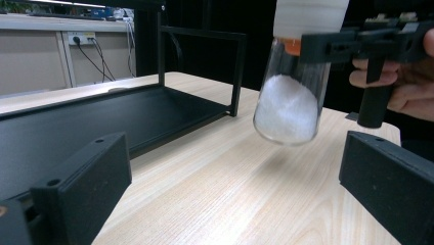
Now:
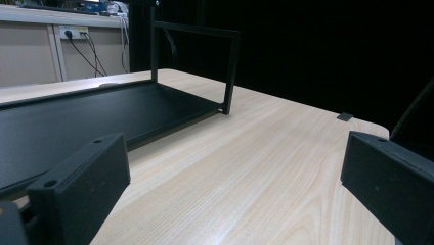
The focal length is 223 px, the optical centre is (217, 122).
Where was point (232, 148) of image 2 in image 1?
[241, 150]
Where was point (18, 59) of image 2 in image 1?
[30, 66]
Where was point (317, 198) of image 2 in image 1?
[328, 199]
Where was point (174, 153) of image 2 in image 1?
[183, 156]
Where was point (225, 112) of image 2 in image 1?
[233, 114]
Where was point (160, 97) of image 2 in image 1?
[167, 101]
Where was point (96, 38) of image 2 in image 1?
[103, 43]
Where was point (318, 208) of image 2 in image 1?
[329, 210]
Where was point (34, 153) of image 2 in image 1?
[49, 159]
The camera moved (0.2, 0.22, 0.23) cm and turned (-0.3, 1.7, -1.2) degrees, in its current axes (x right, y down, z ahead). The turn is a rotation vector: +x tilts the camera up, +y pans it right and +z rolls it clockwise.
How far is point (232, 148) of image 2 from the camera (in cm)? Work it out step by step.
Match in image 1: (241, 150)
Lens distortion: small
Corrected for the turn = (241, 150) rotated by (0.3, -1.7, 1.2) degrees = (234, 149)
Shift in x = 234 − 232 = 2 px, too small to triangulate
Depth ≈ 27.5 cm
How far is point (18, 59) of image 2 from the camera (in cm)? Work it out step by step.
Match in image 1: (30, 66)
Lens distortion: small
Corrected for the turn = (30, 66) rotated by (0.3, -1.7, 1.2) degrees = (19, 59)
Shift in x = 19 − 18 = 1 px, too small to triangulate
Depth ≈ 125.5 cm
